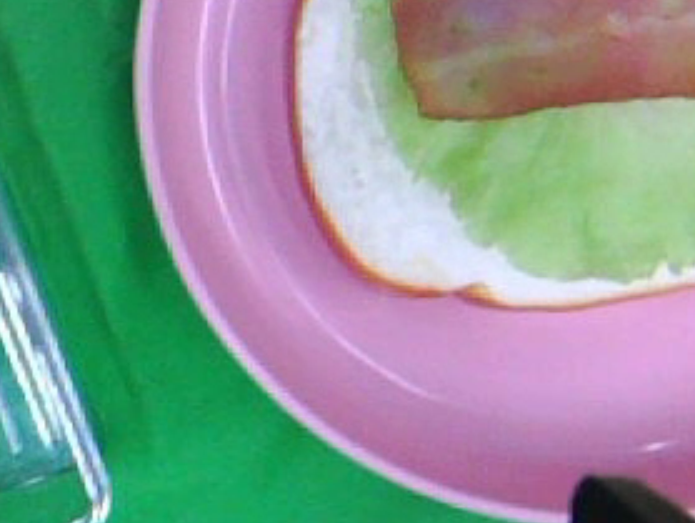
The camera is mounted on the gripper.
Work out how far the surface at (96, 106) is from the camera's viewpoint.
31.0 cm

Depth estimate for the surface at (353, 11), please.
28.9 cm

distance from the surface at (71, 396) to the surface at (96, 106)?
7.6 cm

Can you tell how far the surface at (511, 166) is from the camera?
29.4 cm

